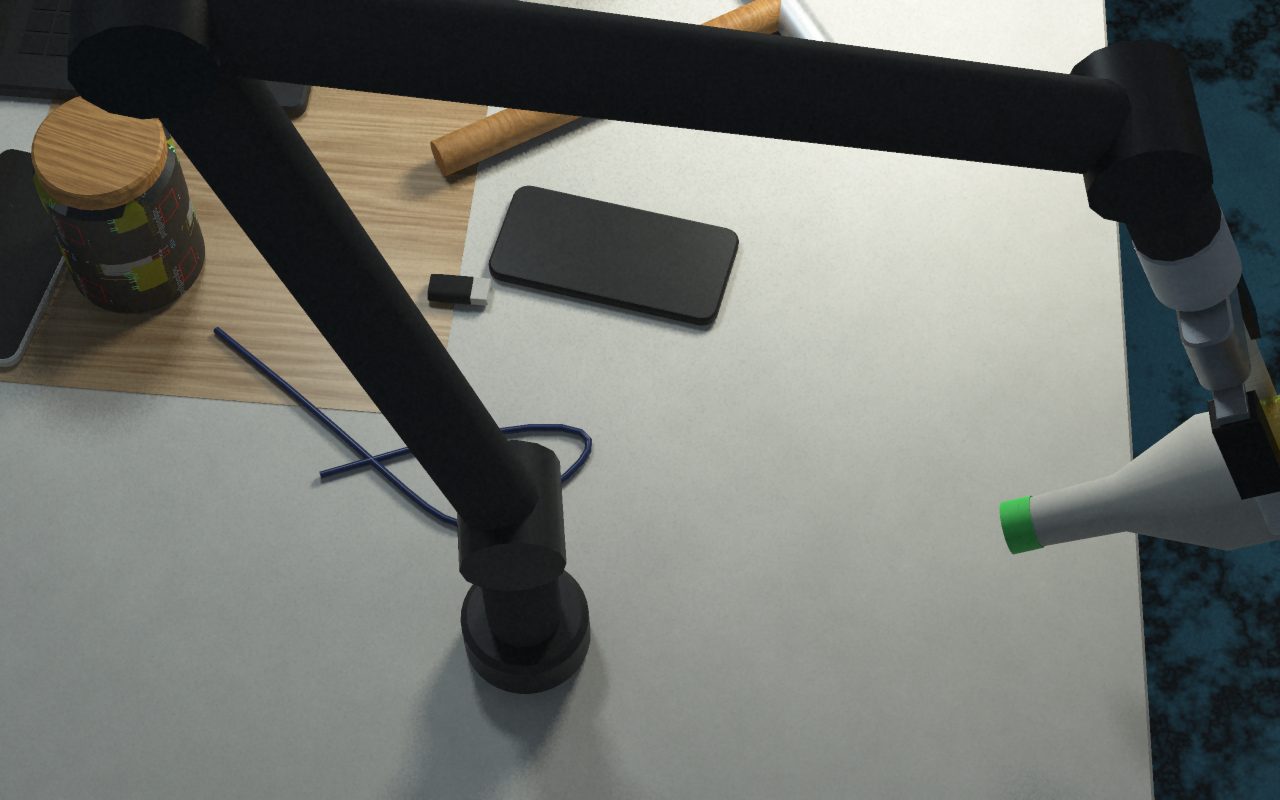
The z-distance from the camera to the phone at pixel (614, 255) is 1.56 meters.
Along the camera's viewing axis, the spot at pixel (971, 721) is 1.40 meters out.
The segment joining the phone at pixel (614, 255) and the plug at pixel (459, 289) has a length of 0.10 meters.
